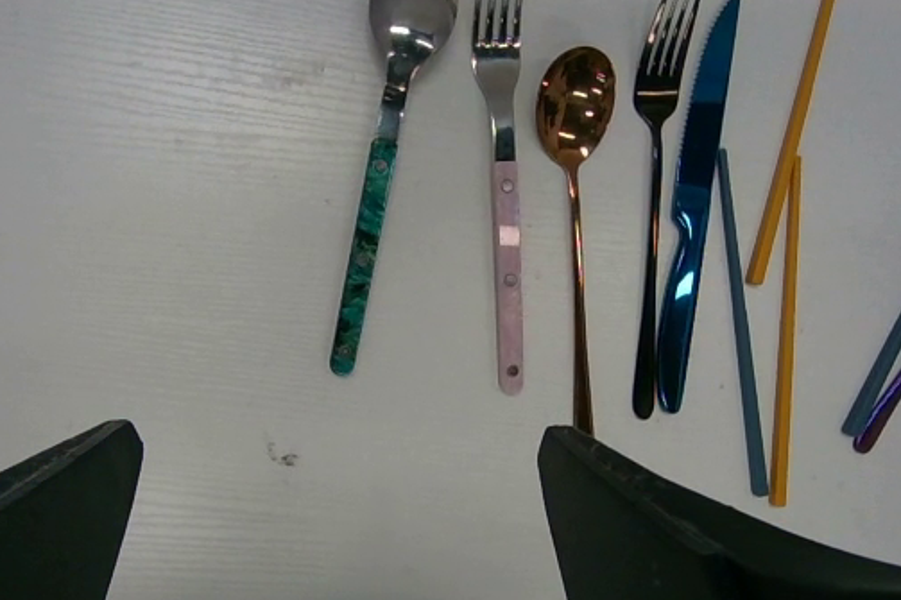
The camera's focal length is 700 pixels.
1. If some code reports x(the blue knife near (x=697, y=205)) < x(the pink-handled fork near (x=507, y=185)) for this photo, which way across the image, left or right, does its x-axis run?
left
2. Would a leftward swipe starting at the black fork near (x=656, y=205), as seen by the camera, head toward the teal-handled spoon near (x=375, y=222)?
yes
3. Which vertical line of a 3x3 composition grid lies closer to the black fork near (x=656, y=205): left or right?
right
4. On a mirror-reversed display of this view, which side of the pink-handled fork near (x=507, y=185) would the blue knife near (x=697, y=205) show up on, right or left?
left
